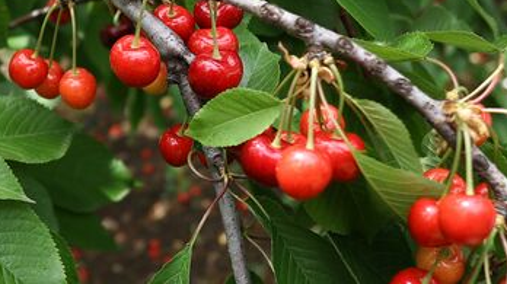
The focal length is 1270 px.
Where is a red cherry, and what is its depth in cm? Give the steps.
Position in the image: (214, 73)
Edge pixels: (191, 82), (242, 63)
Size in pixels = √((242 - 191)² + (82 - 63)²) = 54 px
Physical size ≈ 2.1 cm
Distance = focal length × physical size / size in pixels = 1270 × 2.1 / 54 = 49.4 cm
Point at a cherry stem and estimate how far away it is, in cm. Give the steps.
Position in the image: (213, 29)
Edge pixels: (210, 0), (217, 58)
Size in pixels = √((217 - 210)² + (58 - 0)²) = 58 px
Physical size ≈ 2.3 cm
Distance = focal length × physical size / size in pixels = 1270 × 2.3 / 58 = 50.4 cm
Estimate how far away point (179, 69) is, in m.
0.514
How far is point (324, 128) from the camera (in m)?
0.467
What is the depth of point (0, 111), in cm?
56.6
